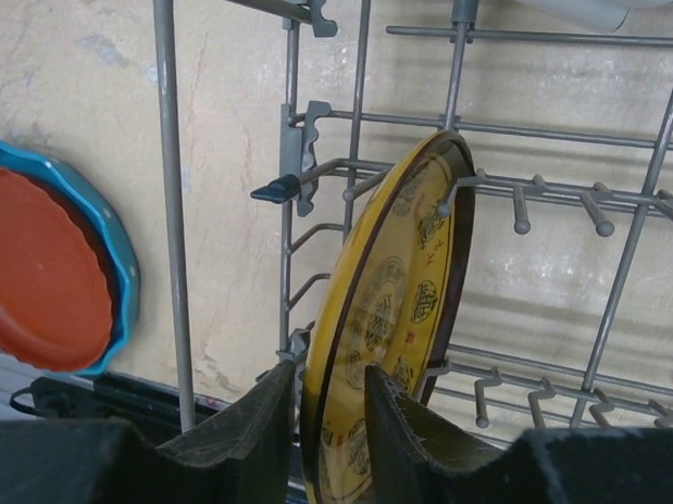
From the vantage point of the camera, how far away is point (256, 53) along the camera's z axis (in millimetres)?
274

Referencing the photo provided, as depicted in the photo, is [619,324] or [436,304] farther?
[619,324]

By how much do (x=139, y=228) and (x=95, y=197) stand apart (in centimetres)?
3.7

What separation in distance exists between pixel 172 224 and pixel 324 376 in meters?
0.06

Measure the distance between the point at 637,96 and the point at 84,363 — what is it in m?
0.41

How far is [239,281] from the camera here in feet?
1.09

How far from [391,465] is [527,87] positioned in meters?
0.21

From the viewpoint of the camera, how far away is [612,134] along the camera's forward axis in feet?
0.76

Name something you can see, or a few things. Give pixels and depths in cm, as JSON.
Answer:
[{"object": "yellow-patterned plate", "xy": [398, 286], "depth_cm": 20.2}]

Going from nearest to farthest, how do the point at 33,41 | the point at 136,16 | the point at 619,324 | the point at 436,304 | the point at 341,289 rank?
the point at 341,289
the point at 436,304
the point at 619,324
the point at 136,16
the point at 33,41

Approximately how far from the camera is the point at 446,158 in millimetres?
183

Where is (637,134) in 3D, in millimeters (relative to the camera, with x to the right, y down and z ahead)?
(146, -57, 228)

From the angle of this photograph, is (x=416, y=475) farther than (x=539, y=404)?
No

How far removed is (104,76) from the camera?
1.018 ft

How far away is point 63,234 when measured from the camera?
35.4 centimetres

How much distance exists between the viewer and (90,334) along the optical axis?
37.8 centimetres

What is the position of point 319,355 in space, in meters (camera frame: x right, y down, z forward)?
(-0.005, 0.027, 0.121)

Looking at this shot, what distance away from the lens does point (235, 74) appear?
0.926 feet
